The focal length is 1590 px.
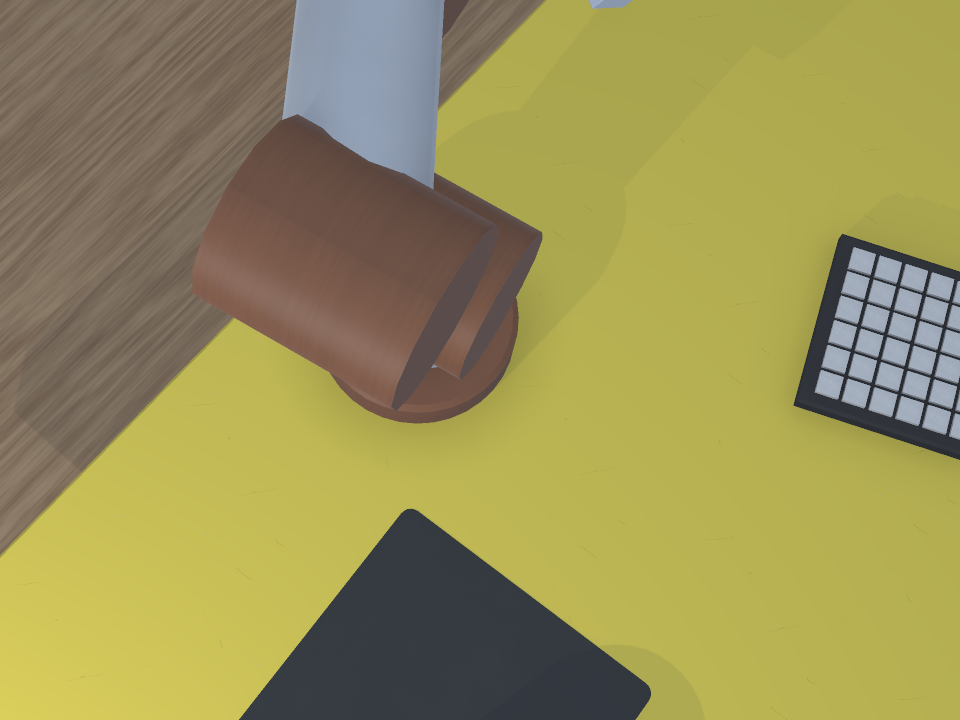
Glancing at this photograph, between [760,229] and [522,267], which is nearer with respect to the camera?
[522,267]

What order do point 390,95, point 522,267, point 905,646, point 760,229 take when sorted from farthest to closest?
point 760,229, point 905,646, point 522,267, point 390,95

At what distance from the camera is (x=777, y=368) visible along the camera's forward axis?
109.8 cm

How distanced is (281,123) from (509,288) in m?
0.242

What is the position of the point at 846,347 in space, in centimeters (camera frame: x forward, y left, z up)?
(108.9, -25.1, 0.9)

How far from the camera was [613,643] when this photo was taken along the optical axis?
3.391 feet

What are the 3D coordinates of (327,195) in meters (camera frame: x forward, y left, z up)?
(0.726, 0.070, 0.075)

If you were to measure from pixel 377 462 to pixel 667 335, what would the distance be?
21.9 centimetres

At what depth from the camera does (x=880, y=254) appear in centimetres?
111.3

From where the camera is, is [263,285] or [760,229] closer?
[263,285]

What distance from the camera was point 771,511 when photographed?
106.7 cm

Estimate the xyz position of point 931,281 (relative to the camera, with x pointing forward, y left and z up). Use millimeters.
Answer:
(1106, -314, 55)

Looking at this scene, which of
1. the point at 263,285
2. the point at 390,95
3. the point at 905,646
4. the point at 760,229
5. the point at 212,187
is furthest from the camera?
the point at 212,187

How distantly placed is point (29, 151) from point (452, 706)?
1176mm

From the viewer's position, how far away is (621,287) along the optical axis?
3.637ft

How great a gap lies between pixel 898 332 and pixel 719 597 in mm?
223

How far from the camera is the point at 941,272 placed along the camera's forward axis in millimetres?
1112

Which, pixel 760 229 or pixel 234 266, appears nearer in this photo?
pixel 234 266

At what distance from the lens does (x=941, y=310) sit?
1.100m

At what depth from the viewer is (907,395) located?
3.553ft

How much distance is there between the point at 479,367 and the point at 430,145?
0.278 metres

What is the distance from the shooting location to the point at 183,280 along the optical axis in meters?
1.909

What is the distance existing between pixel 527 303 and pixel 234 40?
3.405 feet
